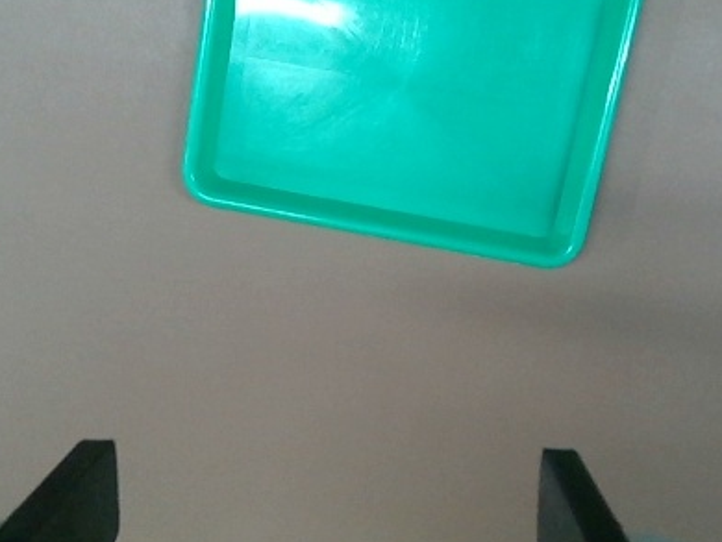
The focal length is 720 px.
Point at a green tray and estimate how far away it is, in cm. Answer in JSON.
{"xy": [408, 76], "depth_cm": 59.5}
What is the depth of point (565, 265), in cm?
59.9
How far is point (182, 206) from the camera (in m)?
0.62
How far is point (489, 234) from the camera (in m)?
0.61
